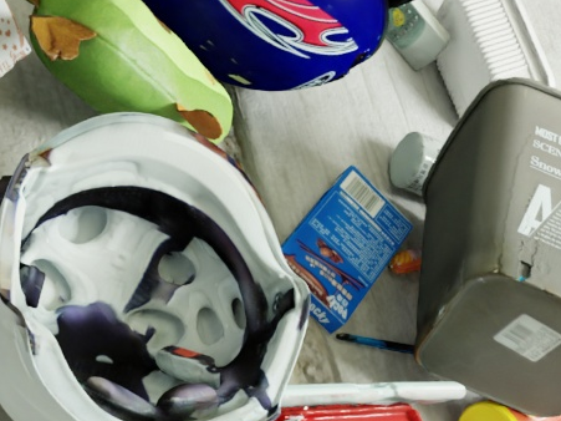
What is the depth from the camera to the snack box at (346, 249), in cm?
103.5
